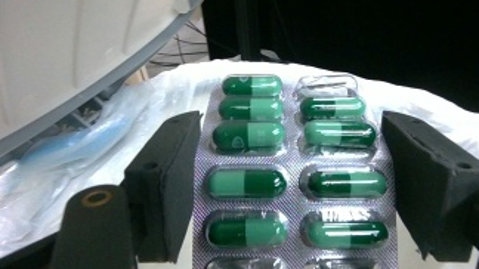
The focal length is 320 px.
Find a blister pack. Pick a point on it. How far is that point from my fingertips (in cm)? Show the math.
Where the fingertips would meet: at (292, 132), depth ≈ 11.4 cm
Blister pack: at (293, 212), depth ≈ 8.3 cm
Ahead = object depth − fingertip depth = 8.3 − 11.4 = -3.1 cm
Right of the fingertips ≈ -0.2 cm
Down from the fingertips ≈ 1.9 cm
Distance = √(ahead² + right² + down²) = √((-3.1)² + (-0.2)² + 1.9²) = 3.6 cm
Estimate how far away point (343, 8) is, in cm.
101.1
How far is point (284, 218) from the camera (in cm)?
8.2
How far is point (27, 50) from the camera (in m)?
0.113
